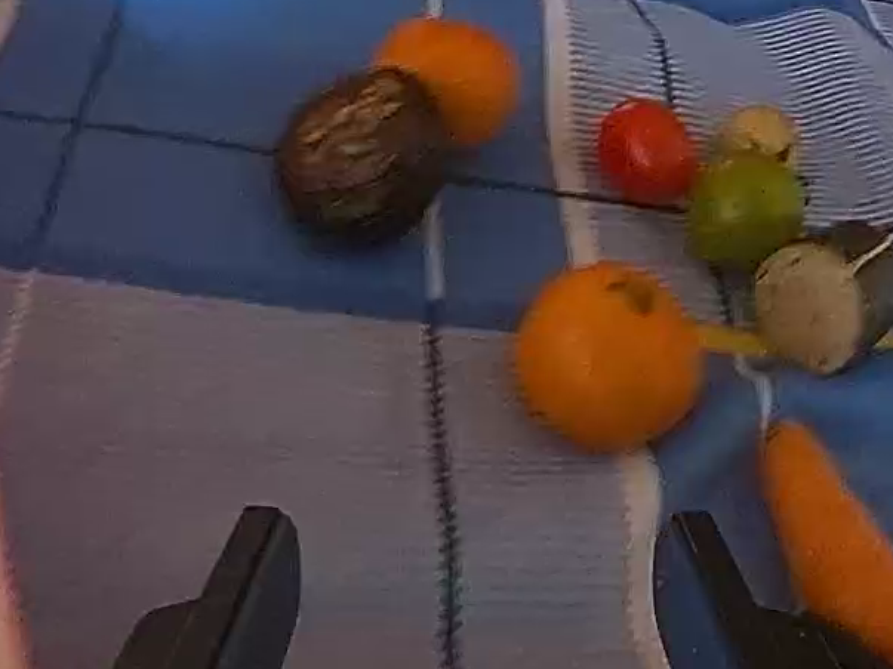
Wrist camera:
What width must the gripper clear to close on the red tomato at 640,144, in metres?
0.027 metres
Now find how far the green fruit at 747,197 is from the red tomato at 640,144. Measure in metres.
0.033 metres
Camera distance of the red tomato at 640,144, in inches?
9.5 inches
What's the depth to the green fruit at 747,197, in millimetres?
227 millimetres
